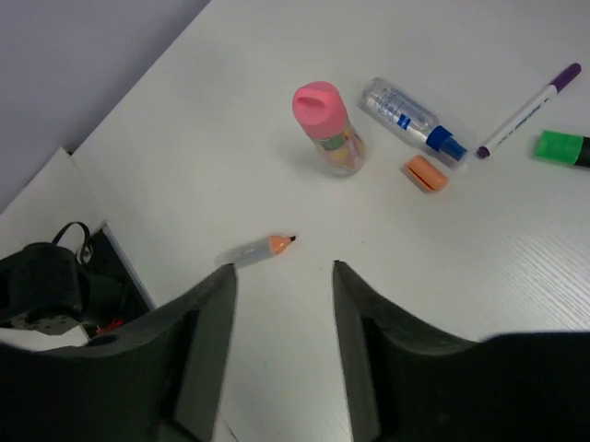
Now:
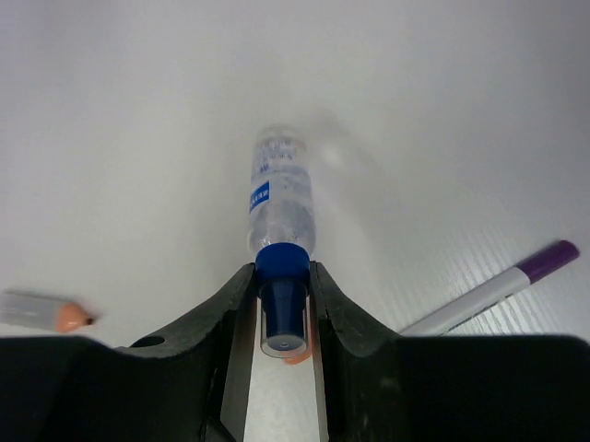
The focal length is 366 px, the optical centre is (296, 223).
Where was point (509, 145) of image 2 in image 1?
[513, 33]
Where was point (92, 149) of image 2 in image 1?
[257, 146]
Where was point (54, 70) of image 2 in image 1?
[213, 117]
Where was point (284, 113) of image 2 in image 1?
[376, 75]
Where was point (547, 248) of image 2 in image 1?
[561, 68]
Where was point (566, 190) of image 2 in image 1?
[556, 38]
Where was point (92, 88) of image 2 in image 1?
[243, 115]
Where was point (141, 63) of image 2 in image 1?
[272, 89]
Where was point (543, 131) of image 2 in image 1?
[527, 19]
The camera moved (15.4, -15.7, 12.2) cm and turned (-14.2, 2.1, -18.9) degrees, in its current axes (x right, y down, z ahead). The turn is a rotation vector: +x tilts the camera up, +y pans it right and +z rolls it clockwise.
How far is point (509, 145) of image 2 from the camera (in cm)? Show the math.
Same point in image 1: (513, 33)
Lens distortion: small
With the camera's turn undone = (513, 33) rotated by (14.2, -2.1, 18.9) degrees = (597, 4)
Shift in y = 4 - 145 = -141 px
Pixels from centre = 4 - 223 = -219 px
Depth = (focal length · move down - pixels from centre · move ahead) / shift = (366 · (-15.7) - (-219) · 12.2) / (-141) = (-5746.2 - (-2671.8)) / (-141) = -3074.4 / (-141) = 21.8 cm
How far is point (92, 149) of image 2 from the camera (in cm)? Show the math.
Same point in image 1: (257, 146)
Lens distortion: small
With the camera's turn undone = (257, 146) rotated by (14.2, -2.1, 18.9) degrees = (285, 33)
Shift in x = 285 - 92 = 193 px
Pixels from centre = 285 - 296 = -11 px
Depth = (focal length · move right - pixels from centre · move ahead) / shift = (366 · 15.4 - (-11) · 12.2) / 193 = (5636.4 - (-134.2)) / 193 = 5770.6 / 193 = 29.9 cm
